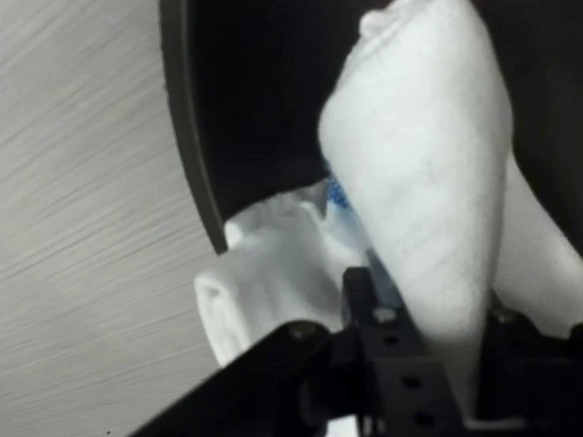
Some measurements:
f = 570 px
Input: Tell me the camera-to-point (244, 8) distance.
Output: 15.2 cm.
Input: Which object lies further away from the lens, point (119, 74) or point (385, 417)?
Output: Point (119, 74).
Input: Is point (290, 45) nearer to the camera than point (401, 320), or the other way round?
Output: Point (401, 320).
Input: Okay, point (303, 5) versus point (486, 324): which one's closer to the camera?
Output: Point (486, 324).
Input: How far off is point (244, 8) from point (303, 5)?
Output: 1.7 cm.
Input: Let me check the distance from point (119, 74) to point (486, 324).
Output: 14.9 cm.
